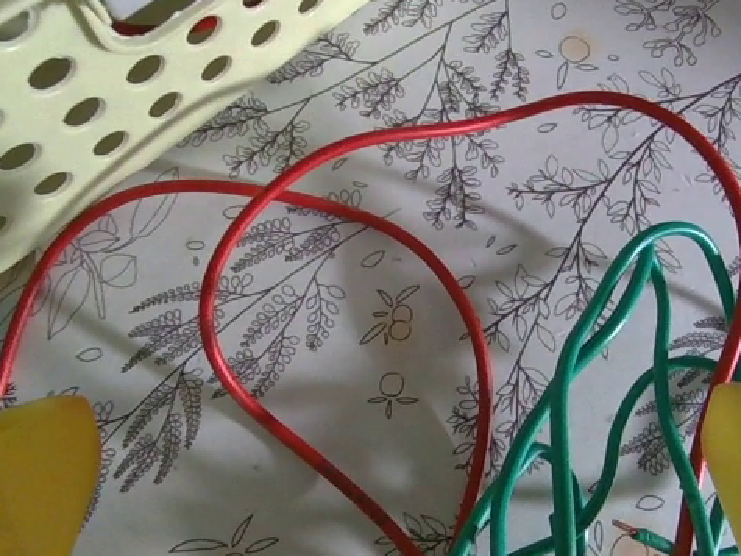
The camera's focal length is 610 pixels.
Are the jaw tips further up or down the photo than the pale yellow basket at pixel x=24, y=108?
Down.
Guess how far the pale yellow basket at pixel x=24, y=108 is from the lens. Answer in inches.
4.2 inches.
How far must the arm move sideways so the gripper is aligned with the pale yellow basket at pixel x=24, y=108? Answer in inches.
Left: 2.6 inches.
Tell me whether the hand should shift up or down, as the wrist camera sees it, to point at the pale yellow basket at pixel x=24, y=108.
Up.
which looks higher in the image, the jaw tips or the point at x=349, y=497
The jaw tips.
